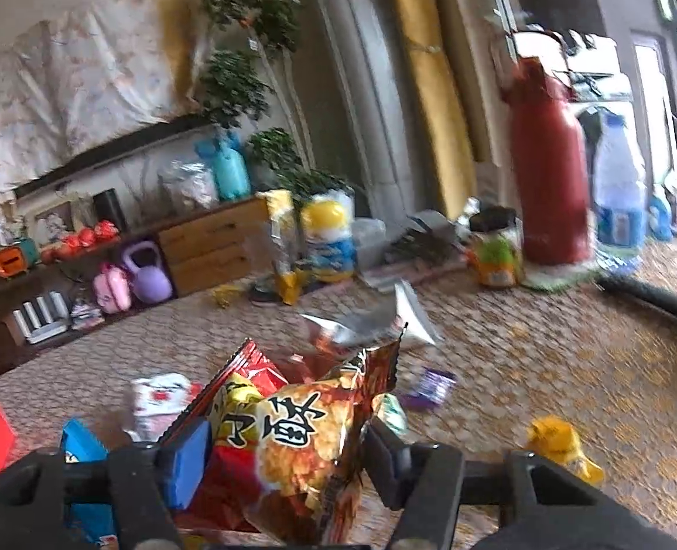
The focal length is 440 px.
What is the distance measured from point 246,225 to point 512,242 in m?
1.329

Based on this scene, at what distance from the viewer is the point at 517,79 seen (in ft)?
1.510

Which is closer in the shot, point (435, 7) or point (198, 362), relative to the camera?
point (198, 362)

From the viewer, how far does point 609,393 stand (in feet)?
0.915

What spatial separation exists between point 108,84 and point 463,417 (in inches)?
72.44

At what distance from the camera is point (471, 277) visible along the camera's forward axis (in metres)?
0.529

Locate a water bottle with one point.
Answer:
(619, 183)

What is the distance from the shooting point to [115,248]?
166.5 centimetres

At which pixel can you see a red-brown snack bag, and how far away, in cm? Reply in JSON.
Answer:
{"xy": [297, 440], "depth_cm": 11.7}

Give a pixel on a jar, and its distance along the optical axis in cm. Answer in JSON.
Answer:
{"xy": [493, 253], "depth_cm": 46.4}

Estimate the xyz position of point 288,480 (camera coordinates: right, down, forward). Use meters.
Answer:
(-0.013, 0.056, 0.111)

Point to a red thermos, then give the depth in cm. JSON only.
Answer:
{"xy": [551, 159], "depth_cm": 46.4}

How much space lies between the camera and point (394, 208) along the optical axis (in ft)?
5.710

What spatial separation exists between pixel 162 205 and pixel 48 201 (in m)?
0.573

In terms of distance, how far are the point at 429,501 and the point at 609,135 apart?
497 mm

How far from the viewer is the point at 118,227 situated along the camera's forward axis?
175.5 cm

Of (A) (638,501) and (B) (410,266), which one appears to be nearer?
(A) (638,501)

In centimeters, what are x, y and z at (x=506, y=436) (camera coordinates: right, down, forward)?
(11.8, 10.7, 27.0)

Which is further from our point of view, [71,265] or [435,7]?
[71,265]

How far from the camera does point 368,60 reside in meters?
1.523

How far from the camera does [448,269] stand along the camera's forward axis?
1.811ft
